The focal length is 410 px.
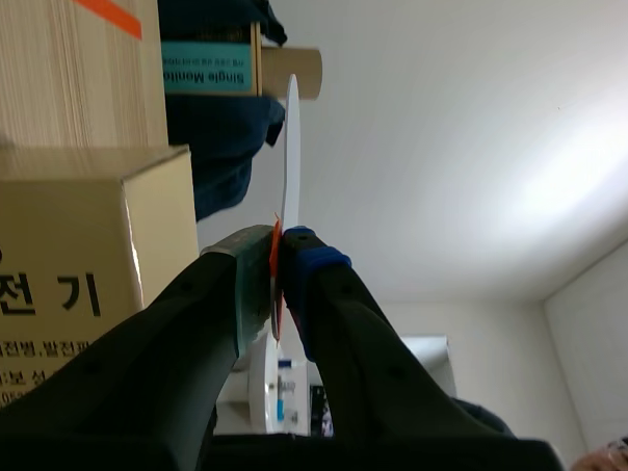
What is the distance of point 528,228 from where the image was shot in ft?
5.620

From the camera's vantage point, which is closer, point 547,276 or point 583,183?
point 583,183

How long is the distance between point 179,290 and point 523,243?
6.527 feet

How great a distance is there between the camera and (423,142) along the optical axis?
130.2 cm

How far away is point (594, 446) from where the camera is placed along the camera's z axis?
2046mm

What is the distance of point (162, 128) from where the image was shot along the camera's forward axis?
49.6 centimetres

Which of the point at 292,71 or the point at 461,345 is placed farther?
the point at 461,345

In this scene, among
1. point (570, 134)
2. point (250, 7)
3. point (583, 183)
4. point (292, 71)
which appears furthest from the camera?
point (583, 183)

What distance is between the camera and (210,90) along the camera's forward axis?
57.1 centimetres

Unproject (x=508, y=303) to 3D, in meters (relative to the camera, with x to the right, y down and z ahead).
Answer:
(1.175, 0.408, 2.432)

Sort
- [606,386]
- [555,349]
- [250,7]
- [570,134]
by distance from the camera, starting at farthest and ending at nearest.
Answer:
1. [555,349]
2. [606,386]
3. [570,134]
4. [250,7]

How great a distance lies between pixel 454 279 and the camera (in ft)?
7.111

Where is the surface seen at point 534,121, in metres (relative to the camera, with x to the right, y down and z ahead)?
(0.666, -0.345, 1.206)

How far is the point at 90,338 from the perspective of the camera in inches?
7.05

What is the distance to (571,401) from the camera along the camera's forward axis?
7.253 feet

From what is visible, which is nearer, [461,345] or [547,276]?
[547,276]

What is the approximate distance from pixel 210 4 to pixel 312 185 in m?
1.009

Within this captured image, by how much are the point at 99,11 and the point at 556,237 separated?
6.234 feet

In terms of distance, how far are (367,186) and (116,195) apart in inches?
54.80

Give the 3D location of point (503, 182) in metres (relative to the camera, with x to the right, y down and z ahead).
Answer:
(0.686, -0.192, 1.455)

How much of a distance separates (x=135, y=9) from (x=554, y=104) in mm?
1153

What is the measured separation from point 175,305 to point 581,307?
8.065 feet

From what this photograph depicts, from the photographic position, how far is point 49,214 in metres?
0.161
